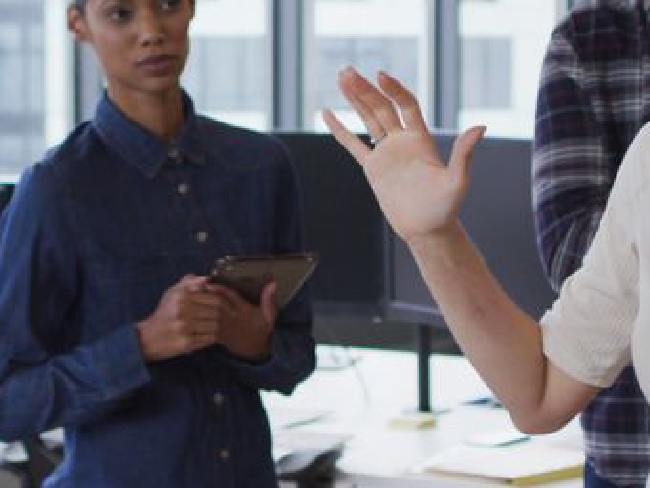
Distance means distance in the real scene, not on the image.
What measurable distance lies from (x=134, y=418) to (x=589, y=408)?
24.5 inches

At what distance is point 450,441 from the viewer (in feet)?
11.9

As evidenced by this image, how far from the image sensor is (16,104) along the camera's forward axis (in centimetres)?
627

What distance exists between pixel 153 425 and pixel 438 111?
594 centimetres

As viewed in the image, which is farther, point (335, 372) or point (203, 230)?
point (335, 372)

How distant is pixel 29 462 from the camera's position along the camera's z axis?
149 inches

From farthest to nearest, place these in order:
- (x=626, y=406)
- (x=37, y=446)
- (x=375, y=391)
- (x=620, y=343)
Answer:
(x=375, y=391) > (x=37, y=446) > (x=626, y=406) > (x=620, y=343)

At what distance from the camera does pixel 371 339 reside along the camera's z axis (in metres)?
5.85

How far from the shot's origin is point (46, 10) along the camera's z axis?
6.29 metres

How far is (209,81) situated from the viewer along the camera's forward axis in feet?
23.4

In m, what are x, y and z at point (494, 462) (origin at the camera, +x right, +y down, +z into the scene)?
(0.30, 0.38, 3.30)

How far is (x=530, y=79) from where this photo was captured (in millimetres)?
9136

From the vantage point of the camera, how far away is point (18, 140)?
20.6ft

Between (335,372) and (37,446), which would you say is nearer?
(37,446)

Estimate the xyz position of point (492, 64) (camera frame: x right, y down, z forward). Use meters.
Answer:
(0.78, -0.84, 8.75)

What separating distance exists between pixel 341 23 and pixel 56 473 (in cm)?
517

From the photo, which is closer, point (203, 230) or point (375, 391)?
point (203, 230)

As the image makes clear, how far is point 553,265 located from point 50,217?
69 cm

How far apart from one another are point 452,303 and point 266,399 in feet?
7.88

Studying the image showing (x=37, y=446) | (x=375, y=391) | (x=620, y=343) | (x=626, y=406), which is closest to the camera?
(x=620, y=343)

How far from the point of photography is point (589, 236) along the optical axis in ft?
8.17

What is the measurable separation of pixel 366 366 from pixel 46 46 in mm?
2076

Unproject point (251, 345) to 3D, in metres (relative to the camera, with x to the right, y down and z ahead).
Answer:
(-0.10, 0.14, 2.61)
